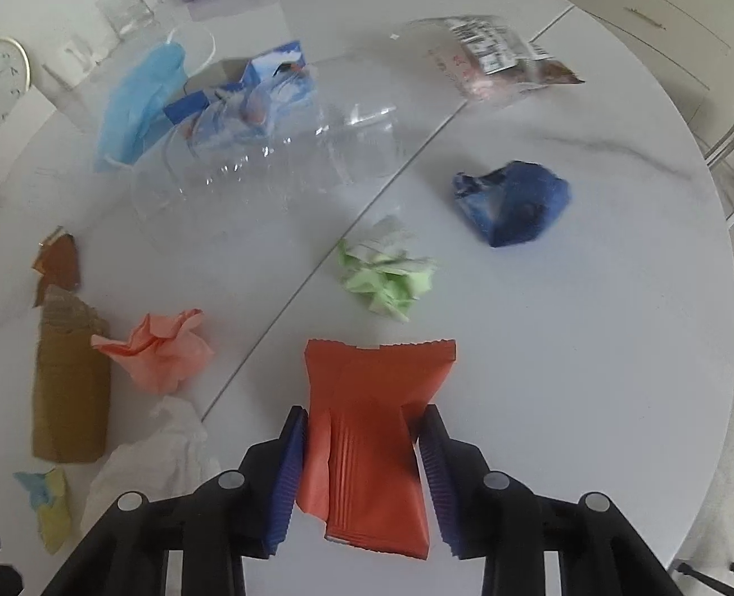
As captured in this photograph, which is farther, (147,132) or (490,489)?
(147,132)

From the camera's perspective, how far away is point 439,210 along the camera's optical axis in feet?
0.533

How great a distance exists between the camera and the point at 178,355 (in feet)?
0.467

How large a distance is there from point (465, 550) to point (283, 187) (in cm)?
17.6

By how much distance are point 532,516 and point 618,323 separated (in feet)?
0.379

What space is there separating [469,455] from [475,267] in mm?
90

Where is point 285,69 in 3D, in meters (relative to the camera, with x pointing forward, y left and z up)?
(0.175, 0.049, 0.141)

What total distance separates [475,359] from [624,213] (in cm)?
12.3

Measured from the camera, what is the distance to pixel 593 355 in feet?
0.423

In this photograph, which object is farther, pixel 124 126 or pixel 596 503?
pixel 124 126

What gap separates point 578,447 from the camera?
117mm

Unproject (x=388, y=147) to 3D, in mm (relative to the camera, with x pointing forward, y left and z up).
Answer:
(180, -12, 84)

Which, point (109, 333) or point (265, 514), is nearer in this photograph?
point (265, 514)

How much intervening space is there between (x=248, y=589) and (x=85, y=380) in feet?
0.443

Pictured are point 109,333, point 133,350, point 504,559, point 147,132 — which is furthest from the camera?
point 147,132

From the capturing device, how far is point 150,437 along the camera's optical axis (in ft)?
0.471

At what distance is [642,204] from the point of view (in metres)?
0.150

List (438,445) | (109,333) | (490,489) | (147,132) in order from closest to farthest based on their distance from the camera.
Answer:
(490,489)
(438,445)
(109,333)
(147,132)

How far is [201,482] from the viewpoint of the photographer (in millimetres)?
133

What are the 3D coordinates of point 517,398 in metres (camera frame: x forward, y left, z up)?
(0.128, -0.062, -0.040)

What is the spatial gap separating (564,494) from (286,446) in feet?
0.379

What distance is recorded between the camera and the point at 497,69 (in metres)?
0.153

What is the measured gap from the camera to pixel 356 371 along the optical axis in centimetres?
12.0
